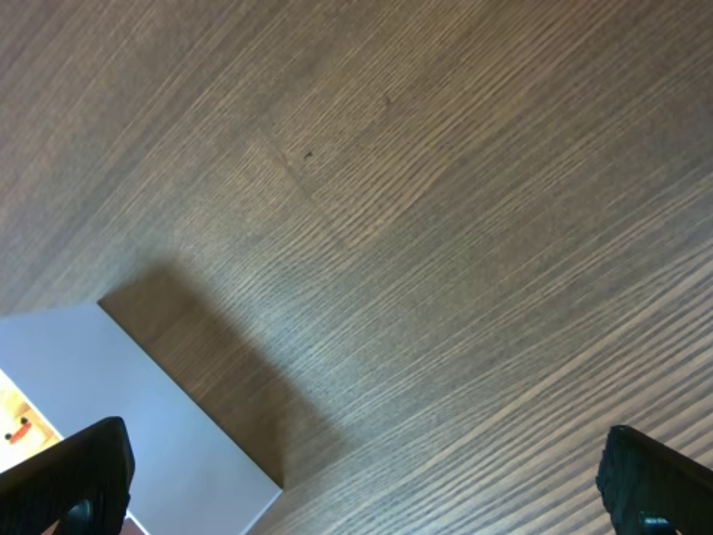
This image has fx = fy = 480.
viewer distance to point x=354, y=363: 29.3 centimeters.
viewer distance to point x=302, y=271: 30.0 centimeters.
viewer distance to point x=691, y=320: 23.4 centimeters.
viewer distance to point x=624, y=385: 24.6 centimeters.
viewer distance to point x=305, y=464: 30.9 centimeters.
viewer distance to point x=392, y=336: 28.5 centimeters.
